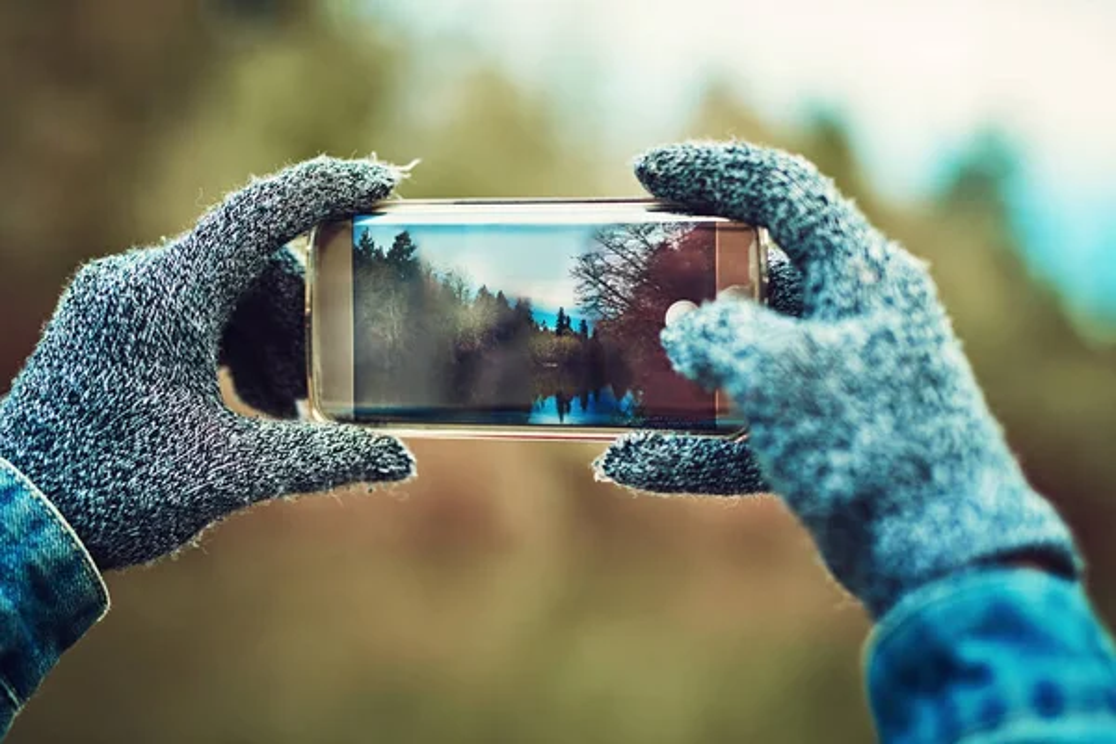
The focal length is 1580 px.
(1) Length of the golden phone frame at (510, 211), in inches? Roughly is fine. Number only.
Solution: 6
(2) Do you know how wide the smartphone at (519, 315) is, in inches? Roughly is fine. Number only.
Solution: 3
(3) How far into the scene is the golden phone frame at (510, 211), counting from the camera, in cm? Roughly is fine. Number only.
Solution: 52
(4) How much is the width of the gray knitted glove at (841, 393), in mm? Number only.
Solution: 96
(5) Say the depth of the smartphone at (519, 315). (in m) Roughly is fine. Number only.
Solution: 0.51
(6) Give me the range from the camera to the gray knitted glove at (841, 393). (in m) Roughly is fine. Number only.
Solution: 0.44
